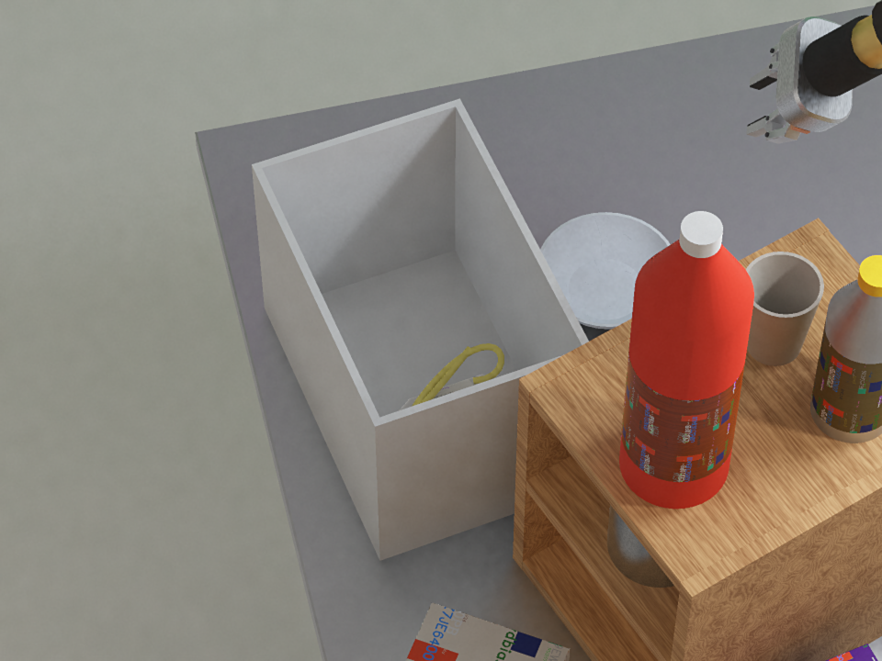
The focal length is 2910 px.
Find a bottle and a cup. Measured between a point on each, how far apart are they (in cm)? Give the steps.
Bottle: at (685, 367), depth ≈ 213.9 cm
Cup: at (782, 306), depth ≈ 238.5 cm
Offset in the image plane ≈ 11.0 cm
Depth offset = 238.5 − 213.9 = 24.6 cm
Total distance = √(offset in the image plane² + depth offset²) = √(11.0² + 24.6²) = 26.9 cm
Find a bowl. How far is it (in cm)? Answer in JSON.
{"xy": [601, 263], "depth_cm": 278.8}
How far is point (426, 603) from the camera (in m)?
2.580
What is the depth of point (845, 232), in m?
2.814
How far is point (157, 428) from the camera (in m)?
3.453
